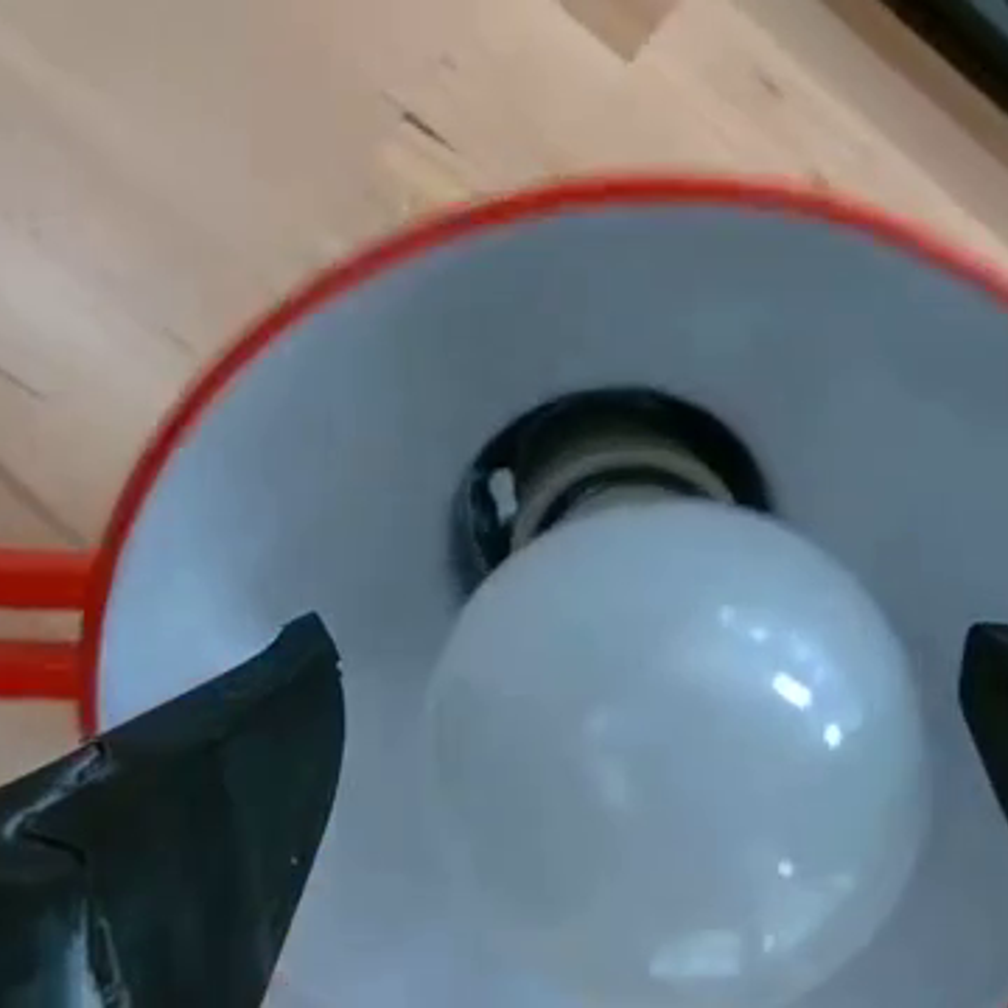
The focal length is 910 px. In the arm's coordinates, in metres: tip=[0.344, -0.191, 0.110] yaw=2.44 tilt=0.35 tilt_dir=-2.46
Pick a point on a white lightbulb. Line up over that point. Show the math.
White lightbulb: pixel (676, 735)
Spot straight below the gripper: (664, 666)
Error right in the image ~ 0.000 m
Error up in the image ~ -0.006 m
Image right, in the arm's axes = (cos(yaw), sin(yaw)) = (cos(2.44), sin(2.44)) = (-0.764, 0.645)
Image up, in the arm's axes = (-sin(yaw), cos(yaw)) = (-0.645, -0.764)
Move = error right * image right + error up * image up = 0.000 * (-0.764, 0.645) + (-0.006) * (-0.645, -0.764) = (0.004, 0.005) m
Target = tip + move = (0.344, -0.191) + (0.004, 0.005) = (0.348, -0.186) m
Length of the move = sqrt(0.004**2 + 0.005**2) = 0.006 m
Lined up before moving (within 0.02 m)? 0.006 < 0.02, so yes
